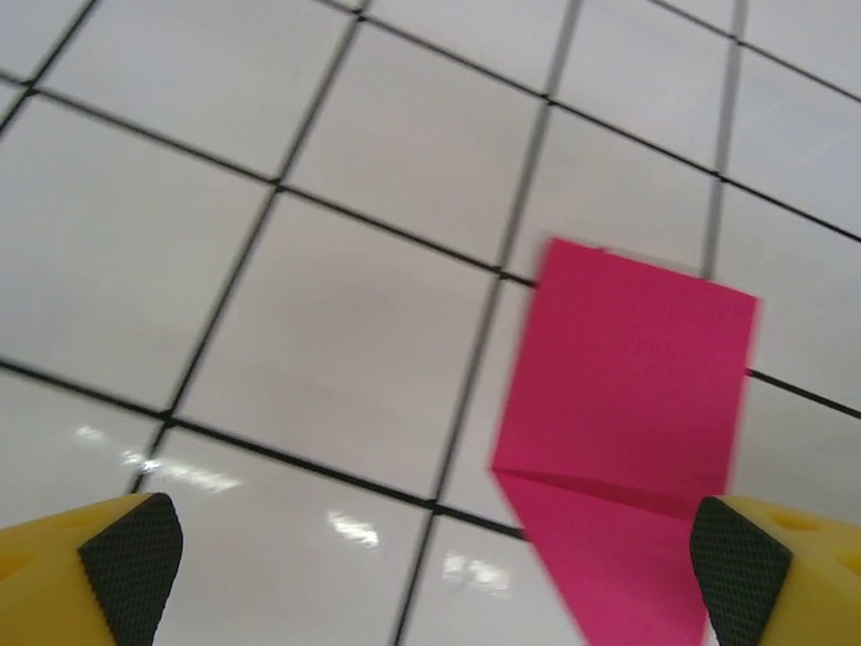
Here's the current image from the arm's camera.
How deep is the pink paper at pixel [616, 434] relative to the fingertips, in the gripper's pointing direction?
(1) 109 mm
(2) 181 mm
1
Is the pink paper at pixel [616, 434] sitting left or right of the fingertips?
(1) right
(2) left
1
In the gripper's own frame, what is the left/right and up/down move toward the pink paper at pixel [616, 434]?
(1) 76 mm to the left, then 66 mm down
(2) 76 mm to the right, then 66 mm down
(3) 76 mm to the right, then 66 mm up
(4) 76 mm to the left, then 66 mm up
2
